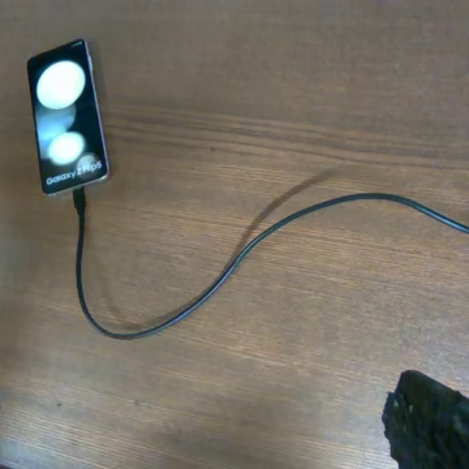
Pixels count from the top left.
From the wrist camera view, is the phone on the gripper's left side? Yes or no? yes
